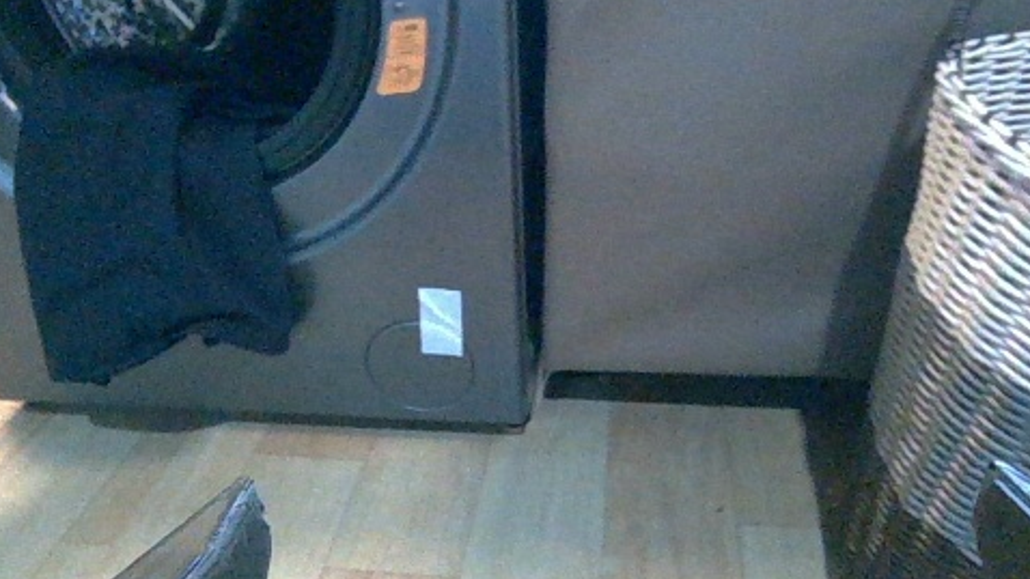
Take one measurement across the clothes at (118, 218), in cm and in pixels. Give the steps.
Actual size ≈ 23.7 cm
Opposite edges: (20, 236), (273, 192)
Size in pixels = √((273 - 20)² + (236 - 192)²) = 257 px
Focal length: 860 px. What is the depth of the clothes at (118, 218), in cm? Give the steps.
Depth = focal length · actual size / size in pixels = 860 · 23.7 / 257 = 79.3 cm
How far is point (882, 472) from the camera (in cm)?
65.9
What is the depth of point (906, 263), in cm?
64.7
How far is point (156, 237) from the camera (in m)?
0.757
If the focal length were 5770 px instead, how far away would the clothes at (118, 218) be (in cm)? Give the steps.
Depth = focal length · actual size / size in pixels = 5770 · 23.7 / 257 = 532.1 cm
